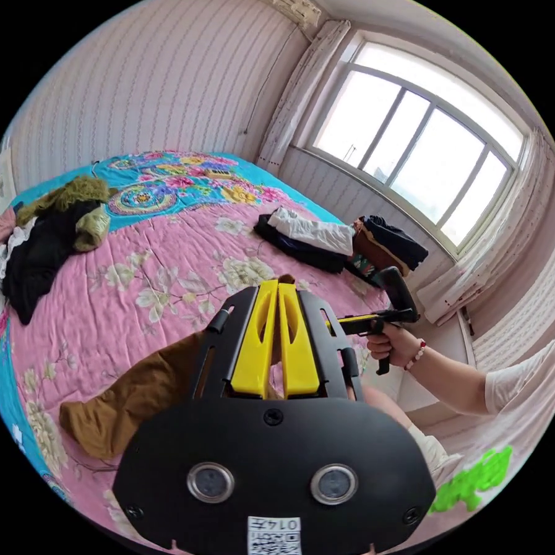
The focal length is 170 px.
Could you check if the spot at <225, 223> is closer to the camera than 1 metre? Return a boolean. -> true
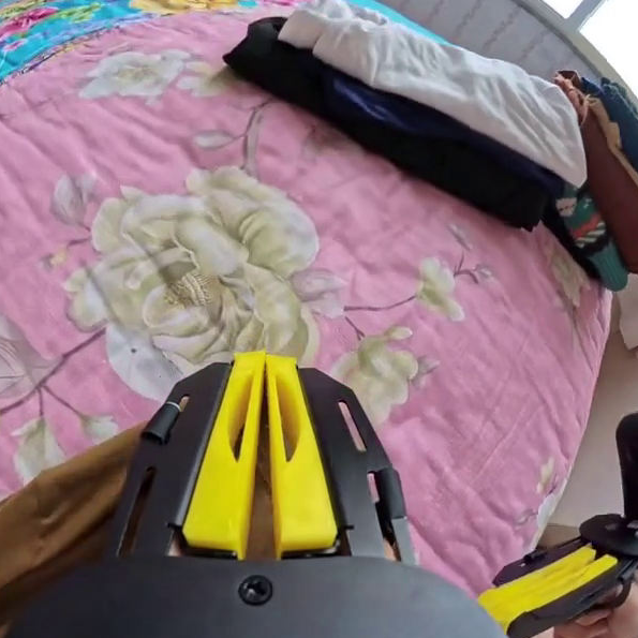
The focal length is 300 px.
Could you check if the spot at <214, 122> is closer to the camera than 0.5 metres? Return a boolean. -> true
